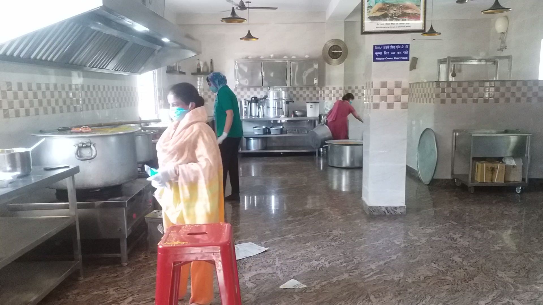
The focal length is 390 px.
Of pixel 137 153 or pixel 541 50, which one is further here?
pixel 541 50

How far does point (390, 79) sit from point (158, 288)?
3.39 meters

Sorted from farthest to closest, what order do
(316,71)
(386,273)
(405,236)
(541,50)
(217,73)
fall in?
(316,71), (541,50), (217,73), (405,236), (386,273)

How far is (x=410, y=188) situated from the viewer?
19.0 feet

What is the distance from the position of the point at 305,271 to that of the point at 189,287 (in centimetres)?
92

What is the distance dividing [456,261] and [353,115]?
4.98m

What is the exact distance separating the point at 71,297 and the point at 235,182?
2.65 m

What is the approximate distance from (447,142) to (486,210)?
1.46 metres

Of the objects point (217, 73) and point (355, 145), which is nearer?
point (217, 73)

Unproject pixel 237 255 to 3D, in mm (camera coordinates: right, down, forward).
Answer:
(-295, 905, 3457)

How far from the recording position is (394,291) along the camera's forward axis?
2.84 metres

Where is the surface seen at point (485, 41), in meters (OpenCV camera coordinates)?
(4.89, -2.53, 8.97)

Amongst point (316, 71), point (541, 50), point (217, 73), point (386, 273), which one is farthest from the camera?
point (316, 71)

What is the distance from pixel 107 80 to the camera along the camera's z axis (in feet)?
16.4

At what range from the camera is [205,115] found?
259 cm

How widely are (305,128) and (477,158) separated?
4001 mm

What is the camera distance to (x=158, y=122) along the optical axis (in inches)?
217

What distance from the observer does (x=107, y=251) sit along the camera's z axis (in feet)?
11.2

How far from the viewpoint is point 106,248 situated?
3.52 m

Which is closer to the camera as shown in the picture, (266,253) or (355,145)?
(266,253)

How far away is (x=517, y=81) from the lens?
5.77 metres

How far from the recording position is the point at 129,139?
10.6 ft

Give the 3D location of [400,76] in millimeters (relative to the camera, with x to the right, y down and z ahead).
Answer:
(1434, -849, 4371)
